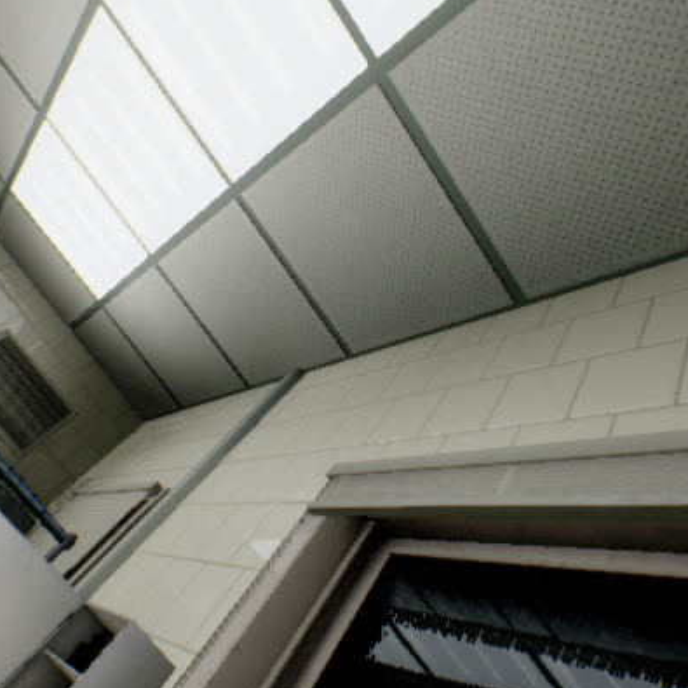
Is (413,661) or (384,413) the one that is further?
(384,413)

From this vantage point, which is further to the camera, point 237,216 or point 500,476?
point 237,216

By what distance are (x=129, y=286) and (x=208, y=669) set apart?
278 cm

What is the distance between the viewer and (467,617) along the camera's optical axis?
1.30m

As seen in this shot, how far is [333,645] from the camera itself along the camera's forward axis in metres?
1.47

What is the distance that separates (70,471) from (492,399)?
3902 mm

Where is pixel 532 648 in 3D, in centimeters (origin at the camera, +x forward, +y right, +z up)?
(114, 37, -59)

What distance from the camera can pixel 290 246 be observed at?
2574mm

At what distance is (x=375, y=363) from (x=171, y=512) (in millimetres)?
1101

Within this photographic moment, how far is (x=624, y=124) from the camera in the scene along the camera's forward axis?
4.93 feet

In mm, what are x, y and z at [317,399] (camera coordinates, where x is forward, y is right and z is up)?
(2616, -118, -245)

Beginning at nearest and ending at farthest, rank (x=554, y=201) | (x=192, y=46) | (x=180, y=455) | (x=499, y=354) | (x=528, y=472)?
(x=528, y=472) → (x=554, y=201) → (x=499, y=354) → (x=192, y=46) → (x=180, y=455)

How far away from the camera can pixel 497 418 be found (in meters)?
1.55

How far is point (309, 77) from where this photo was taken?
6.47 feet

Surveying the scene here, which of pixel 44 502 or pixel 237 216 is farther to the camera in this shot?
pixel 44 502

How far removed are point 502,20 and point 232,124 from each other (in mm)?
1236

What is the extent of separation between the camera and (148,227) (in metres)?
3.14

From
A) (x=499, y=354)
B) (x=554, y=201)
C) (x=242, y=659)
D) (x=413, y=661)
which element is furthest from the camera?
(x=499, y=354)

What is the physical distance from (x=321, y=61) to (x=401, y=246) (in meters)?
0.75

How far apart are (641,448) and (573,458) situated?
135 mm

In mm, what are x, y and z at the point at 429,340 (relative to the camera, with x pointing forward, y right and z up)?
(2379, 366, 25)

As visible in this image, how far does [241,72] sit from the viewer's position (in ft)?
6.98

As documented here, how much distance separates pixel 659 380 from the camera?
4.15 ft
